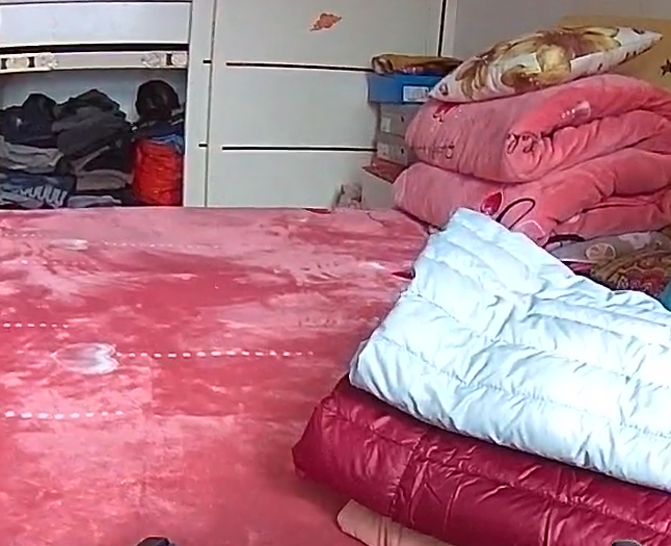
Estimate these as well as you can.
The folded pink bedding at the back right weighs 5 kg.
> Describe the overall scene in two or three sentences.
The photo shows a bed spread with a pinkish-red cover, with folded quilted items stacked at the front right and thick folded bedding at the back right. Behind the bed is a white cabinet with an open compartment full of dark clothes and a red item.
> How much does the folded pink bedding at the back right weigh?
5 kg
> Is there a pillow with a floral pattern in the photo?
Yes, there is.
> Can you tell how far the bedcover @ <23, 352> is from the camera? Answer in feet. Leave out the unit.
2.5
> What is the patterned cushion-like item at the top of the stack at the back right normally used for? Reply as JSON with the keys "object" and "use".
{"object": "pillow", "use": "supporting the head while resting or sleeping"}
